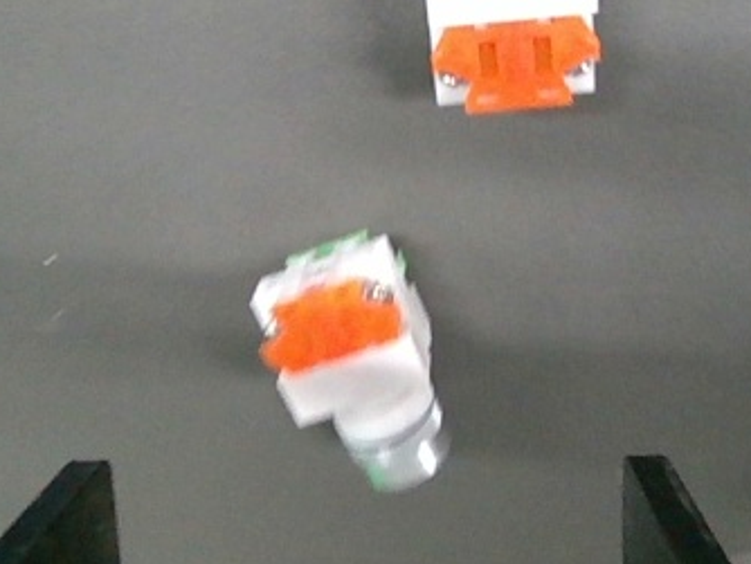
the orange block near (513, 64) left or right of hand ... right
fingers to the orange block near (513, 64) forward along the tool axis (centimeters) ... 3.9
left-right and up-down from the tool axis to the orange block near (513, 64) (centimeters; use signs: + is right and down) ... 3.0, -8.7
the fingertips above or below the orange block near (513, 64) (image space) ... below
